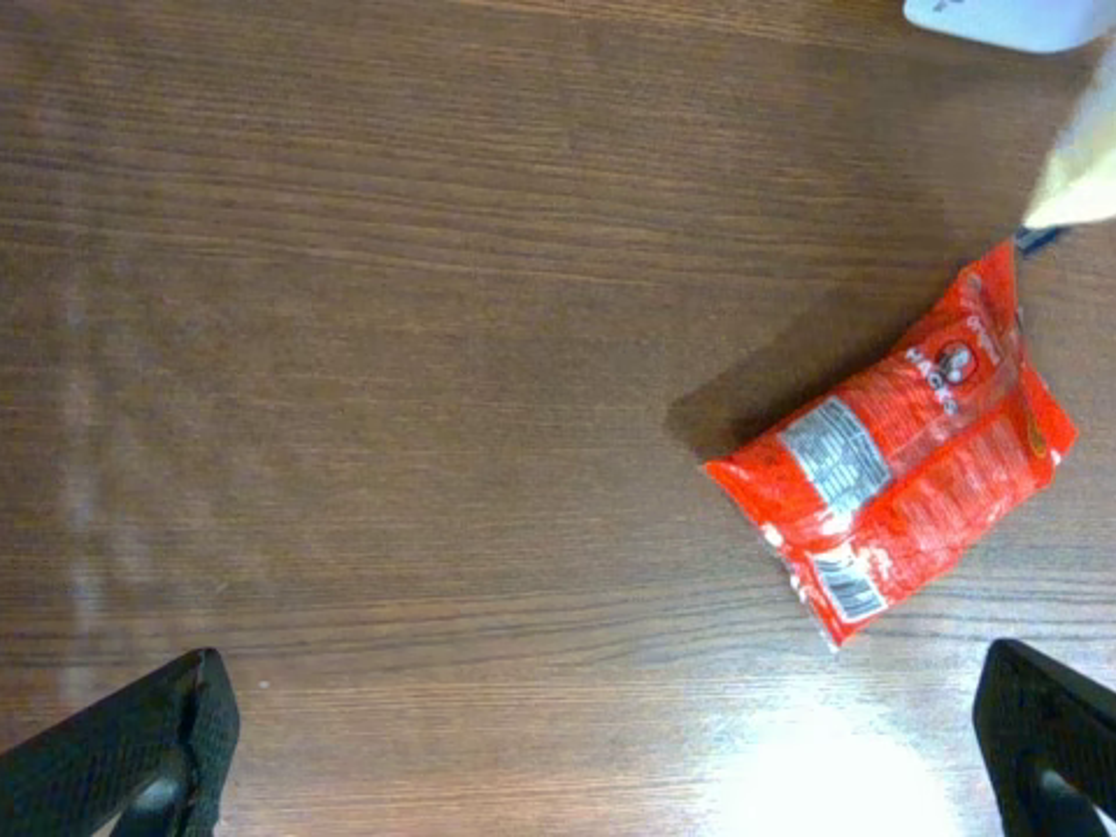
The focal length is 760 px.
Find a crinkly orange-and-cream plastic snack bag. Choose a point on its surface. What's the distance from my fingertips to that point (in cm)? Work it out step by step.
Where the fingertips would meet: at (605, 687), depth: about 9.5 cm
Crinkly orange-and-cream plastic snack bag: at (875, 484), depth: about 31.2 cm
Forward = object depth - fingertip depth = 31.2 - 9.5 = 21.7 cm
Right of the fingertips: about 11.0 cm
Down from the fingertips: about -0.7 cm
Straight-line distance = sqrt(forward^2 + right^2 + down^2) = sqrt(21.7^2 + 11.0^2 + (-0.7)^2) = 24.3 cm
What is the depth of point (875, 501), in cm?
31.3
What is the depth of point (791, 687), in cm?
36.0
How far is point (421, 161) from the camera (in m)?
0.301
